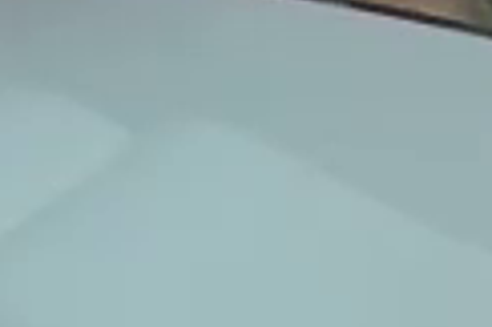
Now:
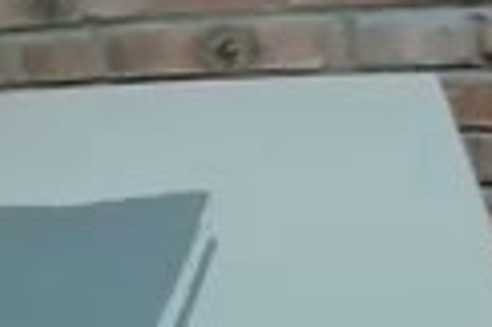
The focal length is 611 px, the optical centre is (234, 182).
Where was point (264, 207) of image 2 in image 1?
out of view
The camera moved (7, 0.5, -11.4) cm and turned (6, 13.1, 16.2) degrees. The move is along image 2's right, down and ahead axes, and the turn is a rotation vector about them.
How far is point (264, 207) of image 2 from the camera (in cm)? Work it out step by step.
In image 1: out of view, so can't triangulate
Estimated depth ≈ 34.0 cm
